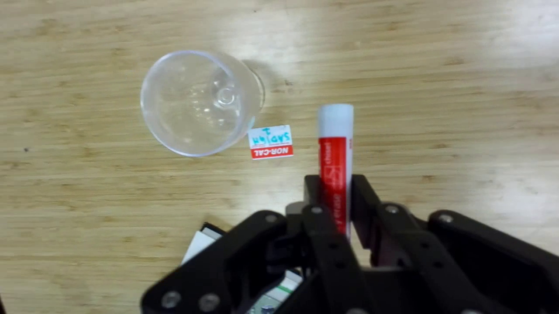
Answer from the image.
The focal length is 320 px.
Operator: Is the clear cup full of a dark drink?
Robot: No, the clear cup looks empty.
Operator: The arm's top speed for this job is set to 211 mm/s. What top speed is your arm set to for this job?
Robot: 211 mm/s
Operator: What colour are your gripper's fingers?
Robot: Black
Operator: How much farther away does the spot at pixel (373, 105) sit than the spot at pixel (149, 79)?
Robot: 117 millimetres.
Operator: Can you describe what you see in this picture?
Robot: A black gripper holds a red-and-white marker-like object above a wooden surface, with a clear cup, a small label and a partly hidden item nearby.
